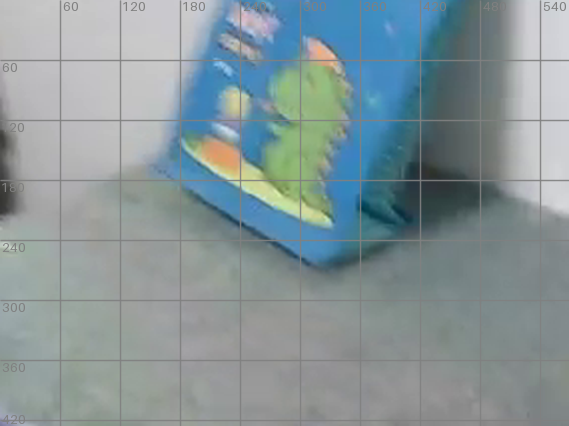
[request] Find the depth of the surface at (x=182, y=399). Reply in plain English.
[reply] Approximately 47.7cm.
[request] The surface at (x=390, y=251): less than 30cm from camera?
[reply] No
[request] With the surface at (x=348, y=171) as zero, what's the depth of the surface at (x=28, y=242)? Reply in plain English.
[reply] It's 8.6cm deeper.
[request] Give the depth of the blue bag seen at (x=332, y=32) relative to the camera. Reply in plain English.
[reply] 58.5cm from the camera.
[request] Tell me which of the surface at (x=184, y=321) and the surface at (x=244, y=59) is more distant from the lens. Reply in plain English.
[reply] The surface at (x=244, y=59) lies farther out.
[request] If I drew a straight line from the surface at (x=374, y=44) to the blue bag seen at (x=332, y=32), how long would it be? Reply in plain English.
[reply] Best guess: 3.6cm.
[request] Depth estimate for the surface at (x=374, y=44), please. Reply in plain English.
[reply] Roughly 56.0cm from the viewpoint.
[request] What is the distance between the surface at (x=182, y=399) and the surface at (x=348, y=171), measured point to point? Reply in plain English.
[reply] Estimated: 17.4cm.
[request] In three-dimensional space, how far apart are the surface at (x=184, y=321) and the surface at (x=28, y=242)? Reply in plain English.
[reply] Around 16.1cm.
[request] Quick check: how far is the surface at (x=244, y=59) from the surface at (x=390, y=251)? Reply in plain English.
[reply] 17.0cm
